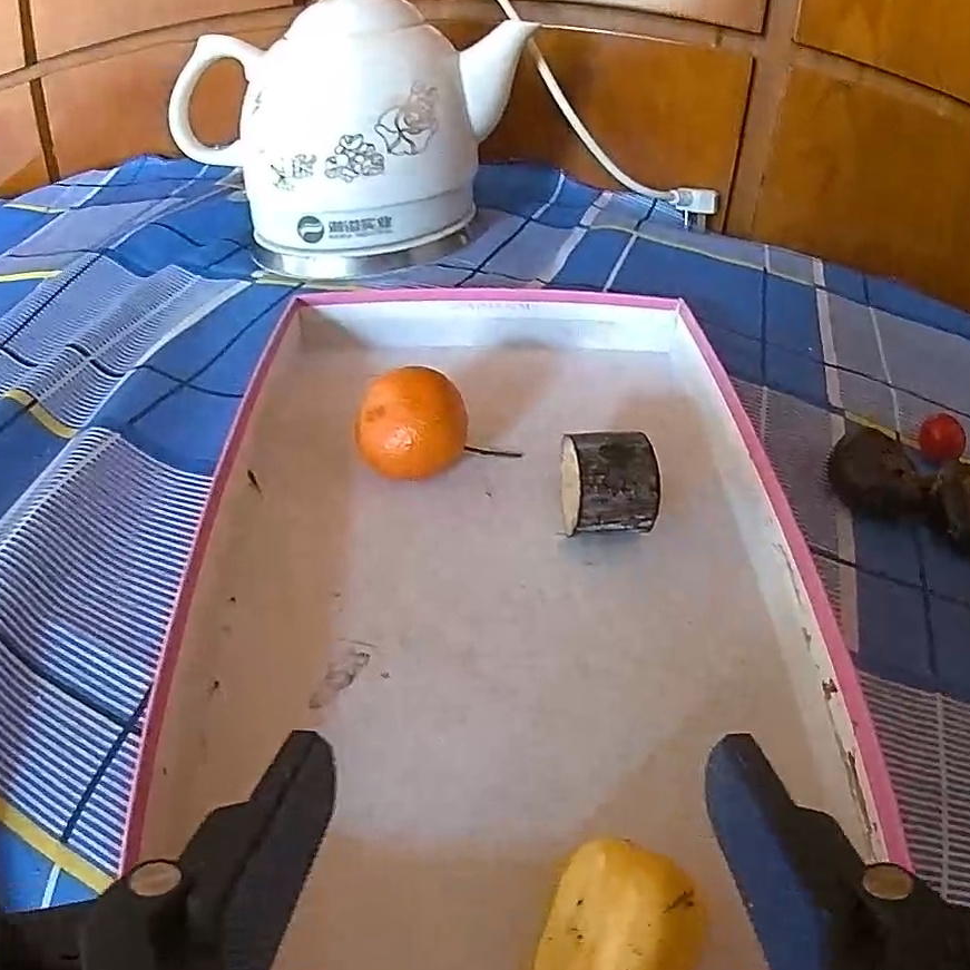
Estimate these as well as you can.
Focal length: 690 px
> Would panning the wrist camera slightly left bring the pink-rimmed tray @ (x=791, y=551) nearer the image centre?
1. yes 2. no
2
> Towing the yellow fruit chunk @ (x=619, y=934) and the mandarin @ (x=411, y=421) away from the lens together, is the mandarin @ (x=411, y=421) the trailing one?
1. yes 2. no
2
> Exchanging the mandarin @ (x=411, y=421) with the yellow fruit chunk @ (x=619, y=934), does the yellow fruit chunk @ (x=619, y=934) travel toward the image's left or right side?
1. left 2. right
1
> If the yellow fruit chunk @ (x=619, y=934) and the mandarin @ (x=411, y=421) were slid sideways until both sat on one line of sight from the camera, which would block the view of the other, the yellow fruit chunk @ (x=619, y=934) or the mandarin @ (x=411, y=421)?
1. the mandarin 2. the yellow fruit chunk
2
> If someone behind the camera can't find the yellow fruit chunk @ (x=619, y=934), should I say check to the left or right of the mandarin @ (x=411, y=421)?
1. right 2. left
1
